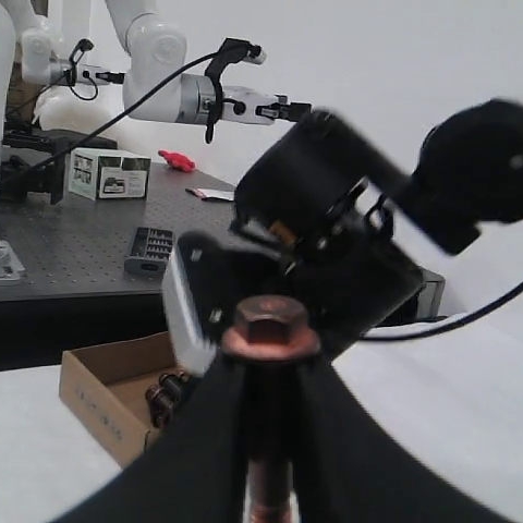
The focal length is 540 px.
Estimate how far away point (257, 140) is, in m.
1.502
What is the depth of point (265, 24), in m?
1.437
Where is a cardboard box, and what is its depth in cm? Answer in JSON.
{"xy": [100, 173], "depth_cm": 109.3}
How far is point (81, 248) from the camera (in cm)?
77.9
